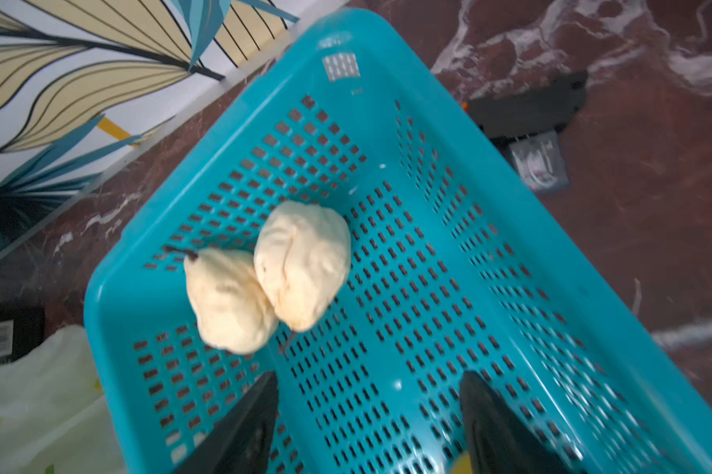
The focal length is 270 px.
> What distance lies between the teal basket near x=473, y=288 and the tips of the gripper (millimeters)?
128
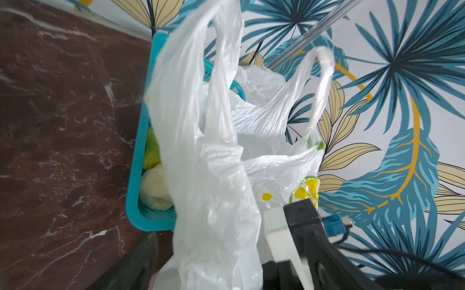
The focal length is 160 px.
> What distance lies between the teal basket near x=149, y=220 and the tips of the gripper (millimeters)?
168
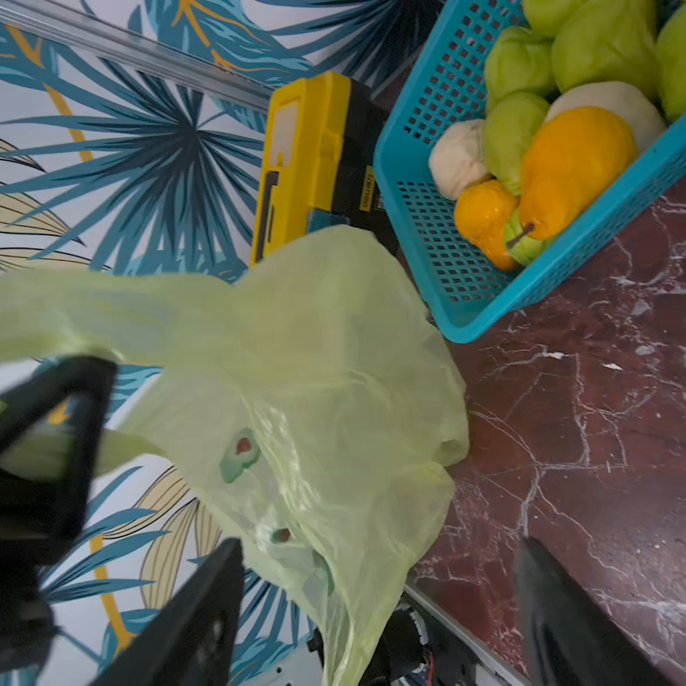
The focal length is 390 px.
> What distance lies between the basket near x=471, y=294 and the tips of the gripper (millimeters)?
311
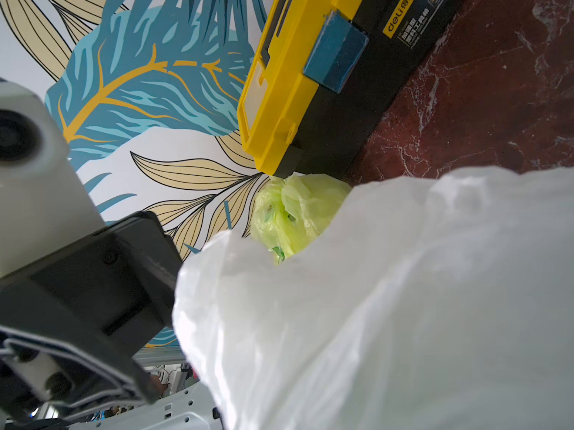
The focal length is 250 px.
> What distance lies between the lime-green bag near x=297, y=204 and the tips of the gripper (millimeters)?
254
